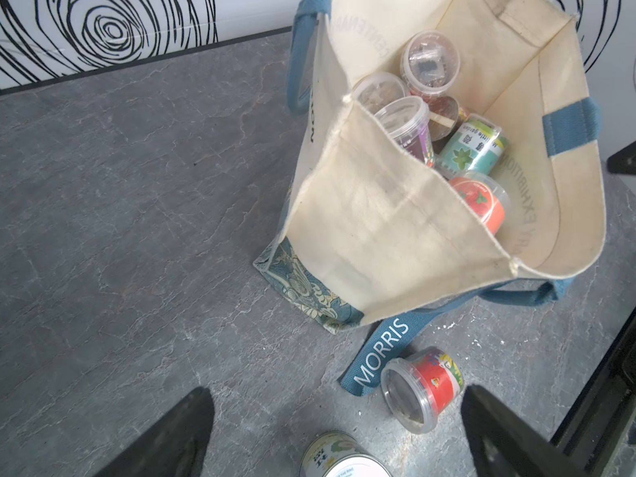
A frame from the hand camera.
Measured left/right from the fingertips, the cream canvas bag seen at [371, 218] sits 0.02 meters to the right.
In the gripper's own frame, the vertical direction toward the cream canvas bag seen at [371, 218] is up.
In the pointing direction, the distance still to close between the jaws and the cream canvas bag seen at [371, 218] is 0.09 meters.
